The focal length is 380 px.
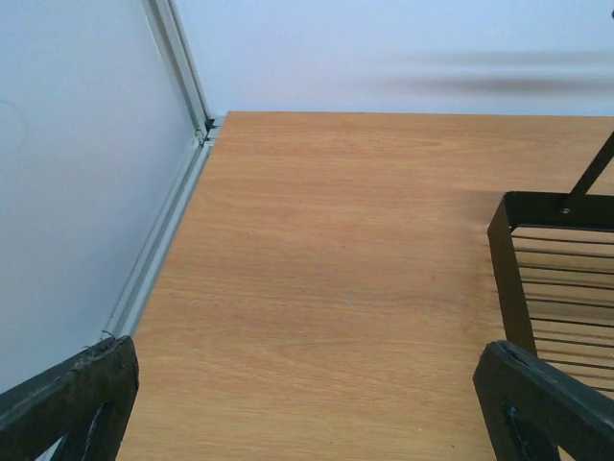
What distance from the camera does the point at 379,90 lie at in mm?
526

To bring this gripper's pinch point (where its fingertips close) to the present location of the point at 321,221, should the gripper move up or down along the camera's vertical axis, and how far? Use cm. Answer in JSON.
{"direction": "up", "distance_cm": 4.1}

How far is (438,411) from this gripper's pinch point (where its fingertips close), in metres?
0.259

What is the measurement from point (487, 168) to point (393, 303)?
0.226 m

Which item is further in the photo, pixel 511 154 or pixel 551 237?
pixel 511 154

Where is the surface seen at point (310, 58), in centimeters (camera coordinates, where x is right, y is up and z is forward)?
(0.9, 22.8, 50.3)

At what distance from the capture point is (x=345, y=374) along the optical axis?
32.5 cm

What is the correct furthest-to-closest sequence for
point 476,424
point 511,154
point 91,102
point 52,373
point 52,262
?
point 511,154
point 91,102
point 52,262
point 476,424
point 52,373

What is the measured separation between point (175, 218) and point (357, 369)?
29.4cm

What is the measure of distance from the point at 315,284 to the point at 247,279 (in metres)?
0.071

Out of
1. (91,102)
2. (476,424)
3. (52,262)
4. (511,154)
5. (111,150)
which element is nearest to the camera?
(476,424)

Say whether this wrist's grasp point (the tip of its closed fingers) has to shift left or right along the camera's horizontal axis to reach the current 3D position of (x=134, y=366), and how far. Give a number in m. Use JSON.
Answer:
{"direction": "left", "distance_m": 0.044}

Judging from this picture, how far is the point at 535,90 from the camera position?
49.4 cm

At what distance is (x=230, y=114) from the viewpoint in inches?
22.71

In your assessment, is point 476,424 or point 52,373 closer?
point 52,373

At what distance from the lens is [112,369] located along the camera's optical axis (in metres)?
0.084

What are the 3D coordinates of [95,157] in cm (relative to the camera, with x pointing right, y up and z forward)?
(-21.8, 7.3, 39.0)

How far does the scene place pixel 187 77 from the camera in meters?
0.539

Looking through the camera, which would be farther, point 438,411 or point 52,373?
point 438,411

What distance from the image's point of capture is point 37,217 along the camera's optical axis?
1.072ft

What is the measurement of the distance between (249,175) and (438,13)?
0.977ft

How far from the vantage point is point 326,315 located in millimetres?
361

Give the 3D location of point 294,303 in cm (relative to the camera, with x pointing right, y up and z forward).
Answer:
(-1.0, -7.5, 37.1)

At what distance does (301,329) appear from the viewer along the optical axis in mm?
354

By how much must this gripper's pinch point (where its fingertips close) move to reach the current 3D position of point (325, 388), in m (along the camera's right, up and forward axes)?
(0.018, -0.103, 0.224)

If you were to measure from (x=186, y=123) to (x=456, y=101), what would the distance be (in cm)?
39.6

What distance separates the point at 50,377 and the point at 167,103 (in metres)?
0.511
